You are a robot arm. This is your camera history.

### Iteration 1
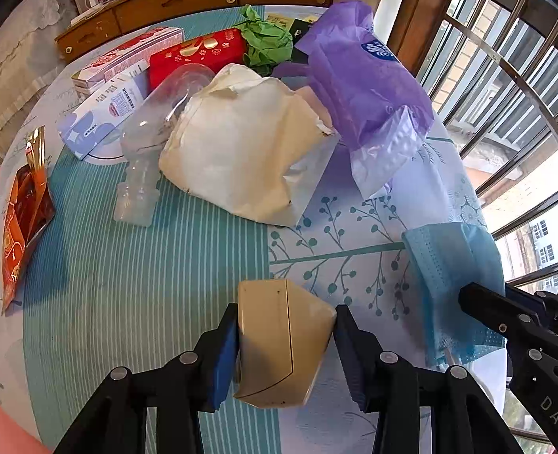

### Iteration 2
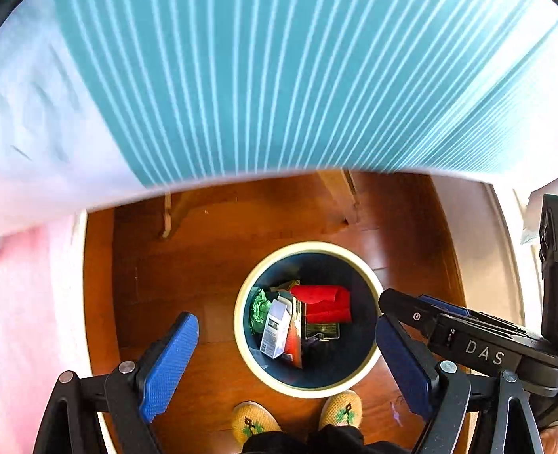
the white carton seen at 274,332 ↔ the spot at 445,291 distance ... 24 inches
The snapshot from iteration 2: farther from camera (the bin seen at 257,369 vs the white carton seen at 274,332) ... the white carton
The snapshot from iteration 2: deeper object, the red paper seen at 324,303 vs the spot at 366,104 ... the red paper seen at 324,303
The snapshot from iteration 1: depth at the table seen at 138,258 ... 6 inches
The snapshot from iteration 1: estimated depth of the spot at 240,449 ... 4 inches
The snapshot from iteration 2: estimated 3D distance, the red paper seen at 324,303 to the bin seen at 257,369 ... 8 inches
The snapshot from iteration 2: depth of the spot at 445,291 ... 25 inches
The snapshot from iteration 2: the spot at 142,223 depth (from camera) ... 24 inches
